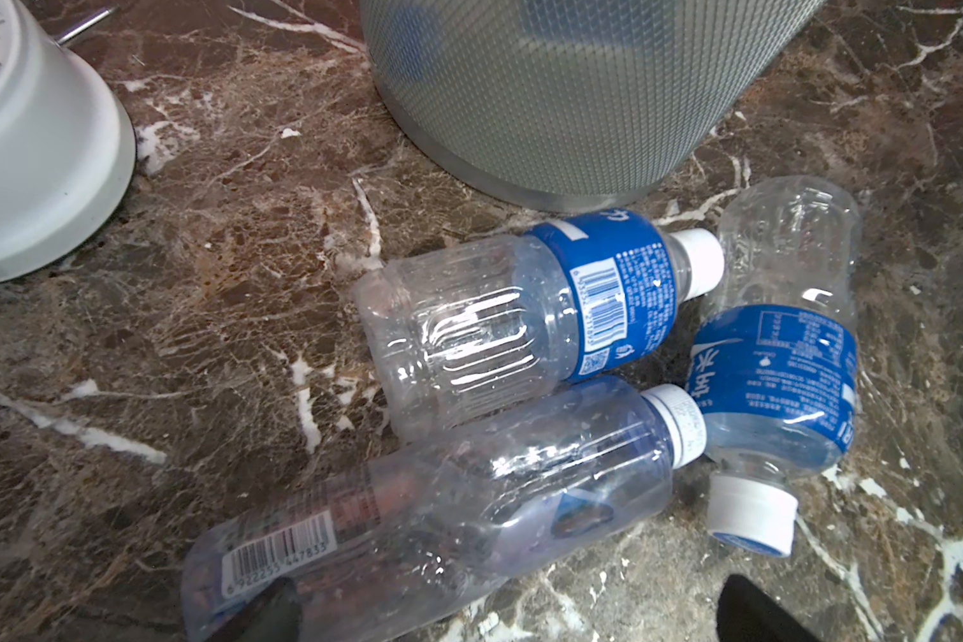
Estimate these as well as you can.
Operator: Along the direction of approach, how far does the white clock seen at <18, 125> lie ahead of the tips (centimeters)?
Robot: The white clock seen at <18, 125>: 10.8 cm.
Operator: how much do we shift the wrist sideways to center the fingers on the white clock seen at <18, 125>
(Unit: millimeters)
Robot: From here, 168 mm left.
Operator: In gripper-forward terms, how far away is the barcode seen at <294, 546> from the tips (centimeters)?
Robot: Roughly 2.5 cm ahead of the tips.
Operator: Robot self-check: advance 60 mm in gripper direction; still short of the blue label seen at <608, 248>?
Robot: yes
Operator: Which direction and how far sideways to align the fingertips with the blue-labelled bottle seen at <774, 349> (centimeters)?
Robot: Close to 10.8 cm right.
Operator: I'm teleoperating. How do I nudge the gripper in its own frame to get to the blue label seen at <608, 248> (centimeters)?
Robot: It's 4.1 cm right, 4.7 cm up and 10.0 cm forward.
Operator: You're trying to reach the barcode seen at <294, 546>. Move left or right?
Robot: Easy: left.
